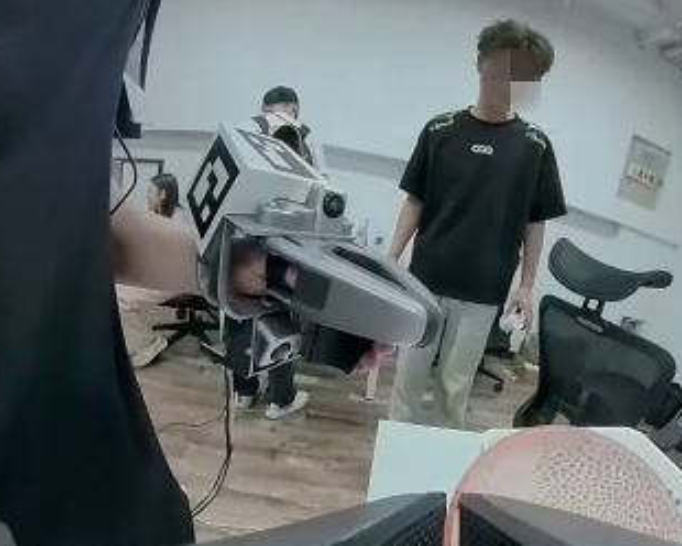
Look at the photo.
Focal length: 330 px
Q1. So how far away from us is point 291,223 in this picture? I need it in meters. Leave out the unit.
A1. 0.22

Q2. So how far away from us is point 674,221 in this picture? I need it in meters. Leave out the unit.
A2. 2.00

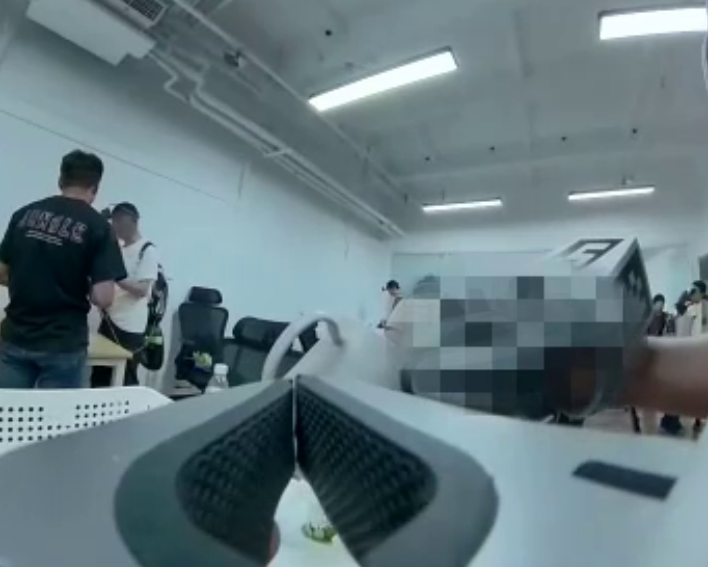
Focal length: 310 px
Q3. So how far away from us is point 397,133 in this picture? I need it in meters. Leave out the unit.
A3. 4.25

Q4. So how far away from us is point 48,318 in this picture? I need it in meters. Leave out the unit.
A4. 0.87

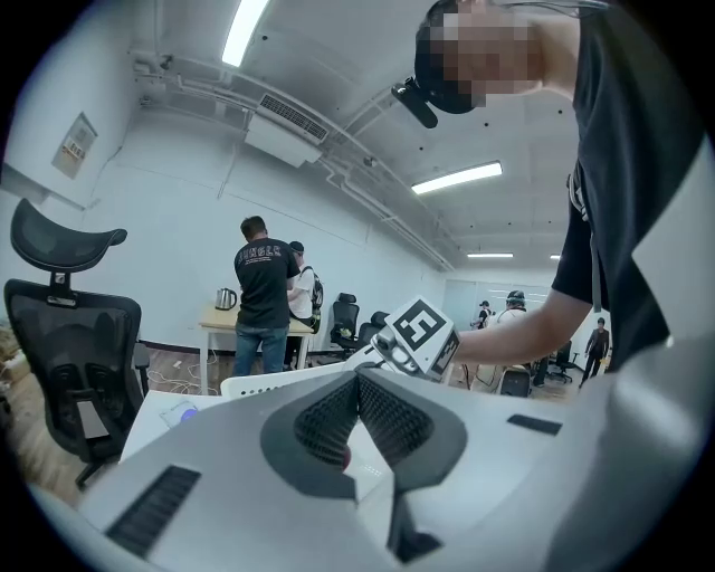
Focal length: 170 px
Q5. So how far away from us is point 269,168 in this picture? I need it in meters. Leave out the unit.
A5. 2.06

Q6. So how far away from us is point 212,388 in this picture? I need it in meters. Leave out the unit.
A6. 1.24

